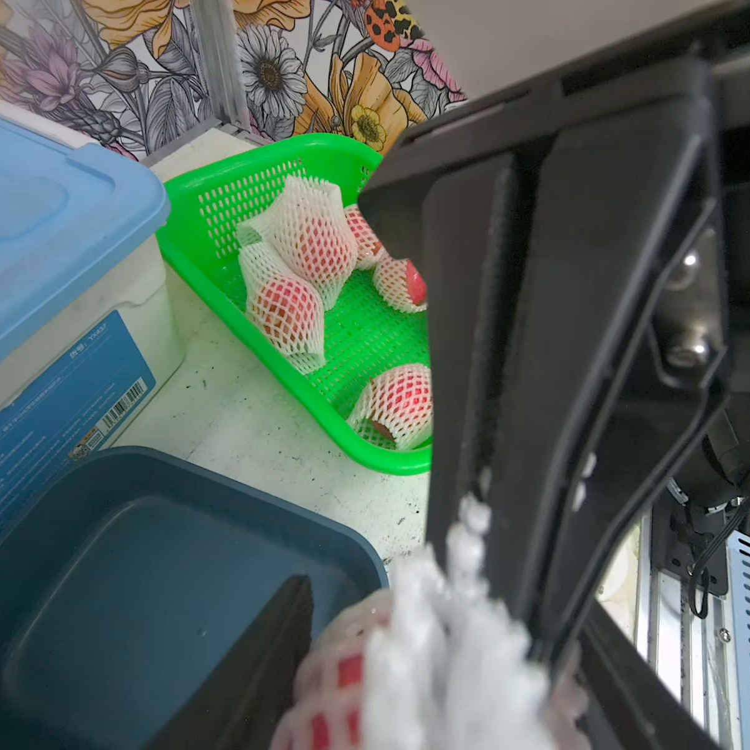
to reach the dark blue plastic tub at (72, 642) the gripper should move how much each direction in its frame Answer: Left by 0.248 m, down by 0.200 m and forward by 0.113 m.
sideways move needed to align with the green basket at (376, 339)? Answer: Left by 0.068 m.
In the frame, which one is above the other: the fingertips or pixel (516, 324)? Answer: Pixel (516, 324).
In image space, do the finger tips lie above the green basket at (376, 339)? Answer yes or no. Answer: No.
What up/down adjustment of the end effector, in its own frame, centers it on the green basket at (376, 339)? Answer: Down by 0.104 m.
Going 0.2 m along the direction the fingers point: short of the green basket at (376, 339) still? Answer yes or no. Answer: Yes.
